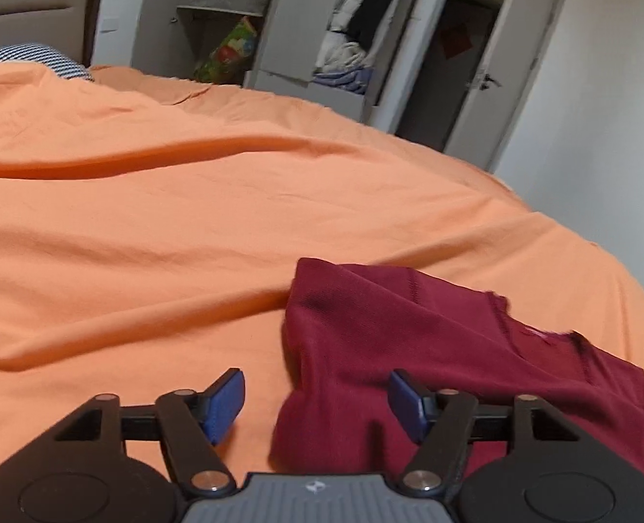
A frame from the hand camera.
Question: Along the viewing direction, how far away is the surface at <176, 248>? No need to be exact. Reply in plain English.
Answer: Relative to the camera, the surface at <176, 248> sits at a depth of 24 centimetres.

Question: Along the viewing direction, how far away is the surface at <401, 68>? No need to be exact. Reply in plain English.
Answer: Relative to the camera, the surface at <401, 68> sits at a depth of 232 centimetres.

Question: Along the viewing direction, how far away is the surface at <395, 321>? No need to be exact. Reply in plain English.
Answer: Relative to the camera, the surface at <395, 321> sits at a depth of 21 centimetres.

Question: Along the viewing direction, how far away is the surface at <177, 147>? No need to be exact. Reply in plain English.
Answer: Relative to the camera, the surface at <177, 147> sits at a depth of 34 centimetres.

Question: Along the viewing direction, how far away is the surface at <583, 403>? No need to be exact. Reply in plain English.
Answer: Relative to the camera, the surface at <583, 403> sits at a depth of 20 centimetres.

